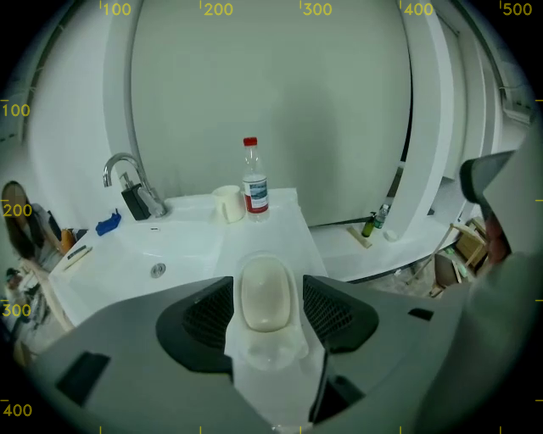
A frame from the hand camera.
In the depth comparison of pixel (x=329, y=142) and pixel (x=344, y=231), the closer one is pixel (x=329, y=142).
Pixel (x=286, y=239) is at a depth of 32.6cm.
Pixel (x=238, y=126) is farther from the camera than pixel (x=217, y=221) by 10.7cm.
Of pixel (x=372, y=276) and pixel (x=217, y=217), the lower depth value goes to pixel (x=217, y=217).
